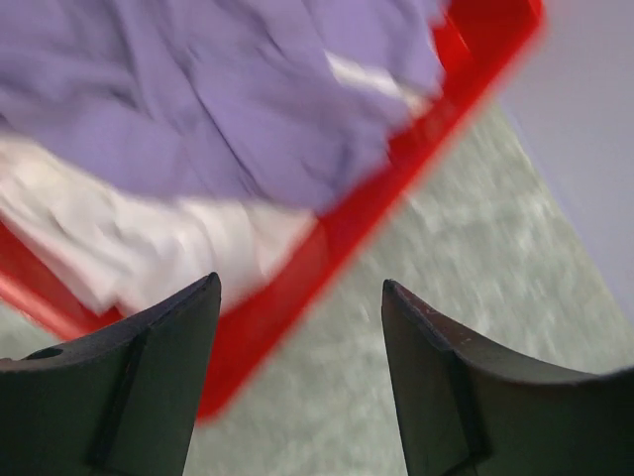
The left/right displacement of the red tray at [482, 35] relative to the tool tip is 16 centimetres to the right.
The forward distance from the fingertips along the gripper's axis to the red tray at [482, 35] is 30 centimetres.
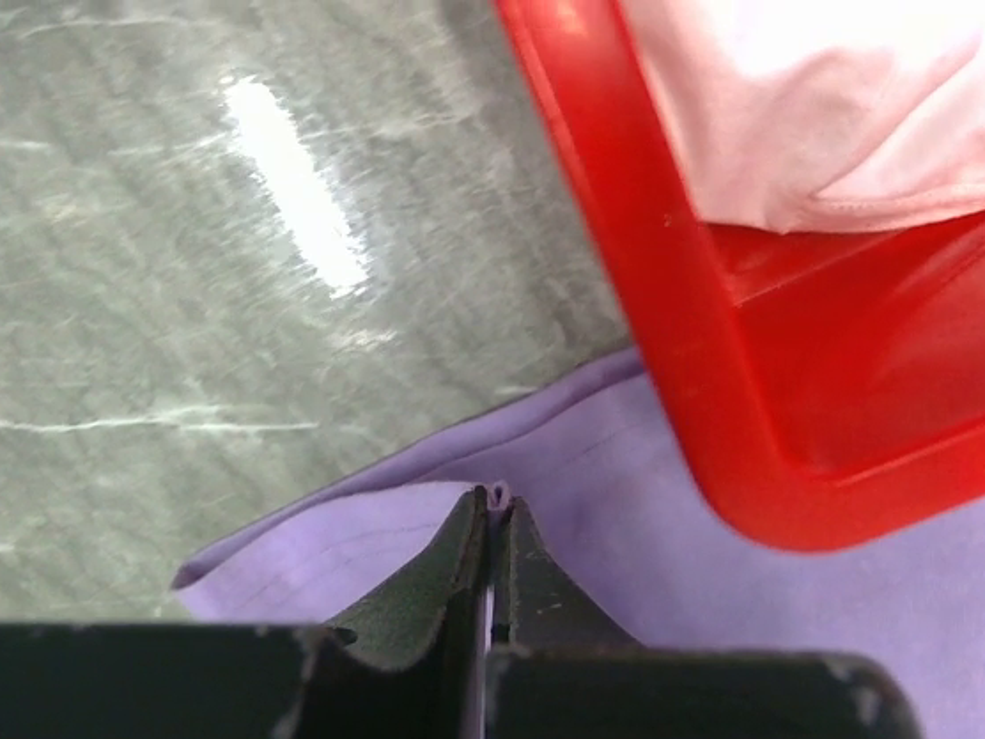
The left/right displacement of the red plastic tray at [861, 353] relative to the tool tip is 8 centimetres to the right.
